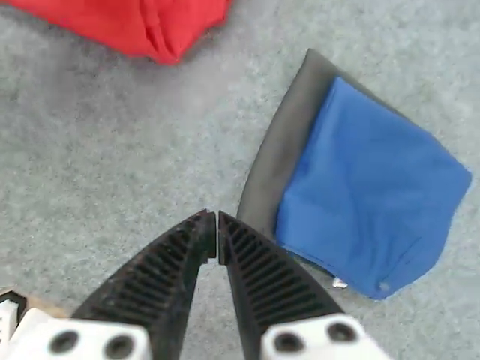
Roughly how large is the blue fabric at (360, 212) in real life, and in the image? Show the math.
Actual span ≈ 14.3 cm
Edges: (327, 269), (413, 124)
Span in pixels = sqrt((413 - 327)^2 + (269 - 124)^2) = 169 px
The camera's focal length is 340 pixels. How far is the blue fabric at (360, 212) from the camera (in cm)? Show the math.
Depth = focal length * actual span / span in pixels = 340 * 14.3 / 169 = 28.8 cm
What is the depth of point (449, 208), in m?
0.31
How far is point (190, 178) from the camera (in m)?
0.28
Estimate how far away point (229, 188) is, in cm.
28.8
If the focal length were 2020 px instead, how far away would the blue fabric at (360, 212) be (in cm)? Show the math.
Depth = focal length * actual span / span in pixels = 2020 * 14.3 / 169 = 170.9 cm
